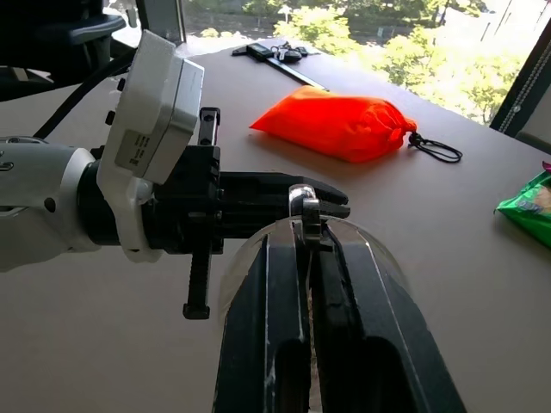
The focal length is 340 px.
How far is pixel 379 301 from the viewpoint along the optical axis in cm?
6.4

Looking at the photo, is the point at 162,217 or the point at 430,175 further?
the point at 430,175

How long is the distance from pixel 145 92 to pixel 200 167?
60 millimetres

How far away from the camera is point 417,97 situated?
1.982 feet

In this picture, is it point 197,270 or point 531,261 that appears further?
point 531,261

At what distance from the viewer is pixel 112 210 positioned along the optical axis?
158 millimetres

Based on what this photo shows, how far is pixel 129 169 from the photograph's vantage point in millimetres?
143

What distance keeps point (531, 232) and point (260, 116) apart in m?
0.366

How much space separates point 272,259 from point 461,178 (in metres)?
0.437

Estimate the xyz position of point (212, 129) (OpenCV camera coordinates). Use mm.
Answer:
(-36, -47, 201)

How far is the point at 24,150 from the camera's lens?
0.551ft

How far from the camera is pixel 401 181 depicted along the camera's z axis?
426mm

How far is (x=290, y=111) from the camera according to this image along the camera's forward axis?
0.457 metres

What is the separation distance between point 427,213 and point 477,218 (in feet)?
0.182

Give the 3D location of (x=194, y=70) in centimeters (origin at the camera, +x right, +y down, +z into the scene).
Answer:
(-3.2, -5.6, 13.9)

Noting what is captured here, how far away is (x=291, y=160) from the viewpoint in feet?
1.450

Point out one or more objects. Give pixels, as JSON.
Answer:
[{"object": "spoon", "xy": [302, 204]}, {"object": "mug", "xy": [238, 274]}]

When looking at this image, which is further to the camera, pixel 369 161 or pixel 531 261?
pixel 369 161
